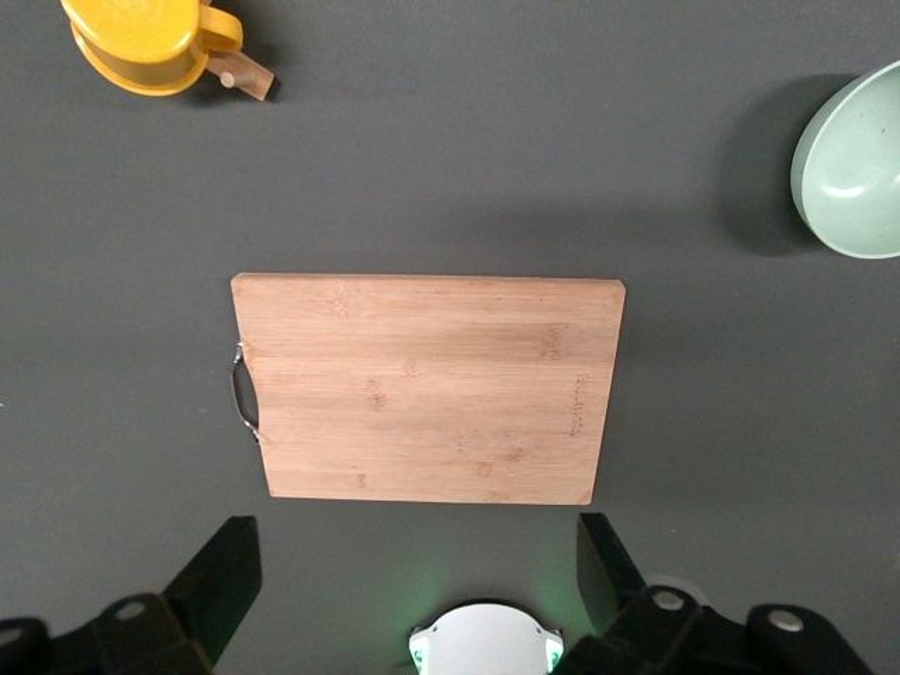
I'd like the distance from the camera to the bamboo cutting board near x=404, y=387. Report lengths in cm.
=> 50
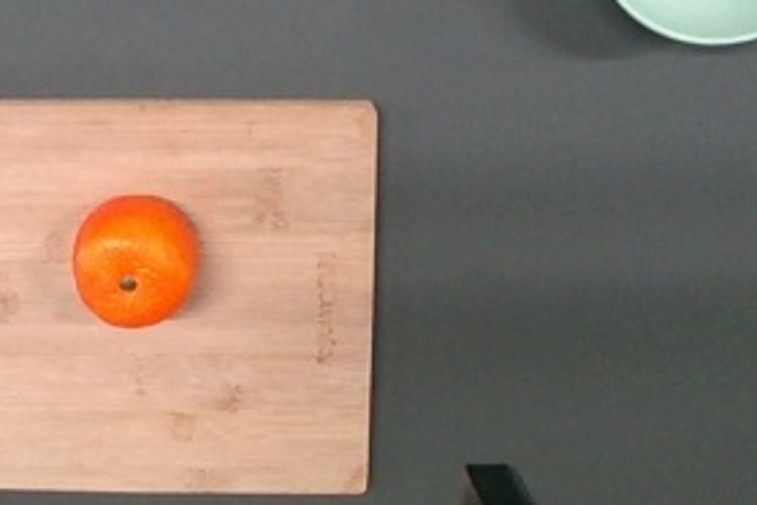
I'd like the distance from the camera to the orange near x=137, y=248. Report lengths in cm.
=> 54
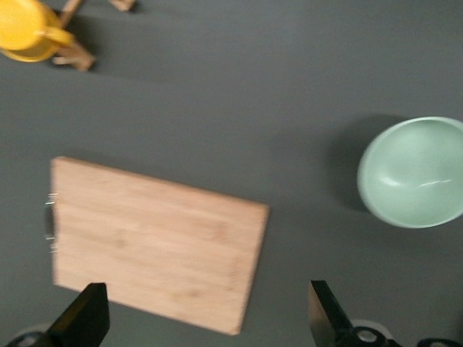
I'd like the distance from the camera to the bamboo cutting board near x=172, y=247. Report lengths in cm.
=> 53
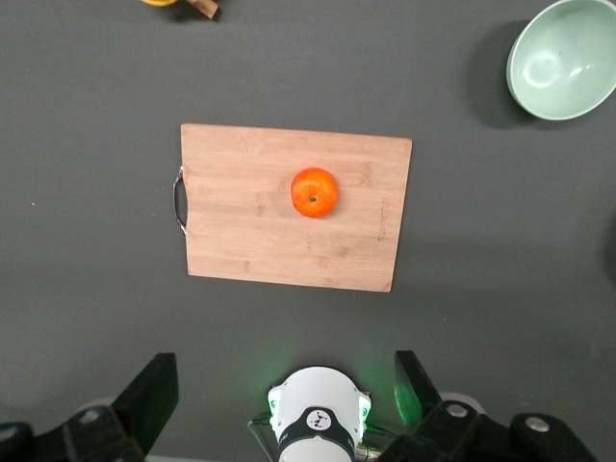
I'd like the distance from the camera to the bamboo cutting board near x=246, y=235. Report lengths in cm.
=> 58
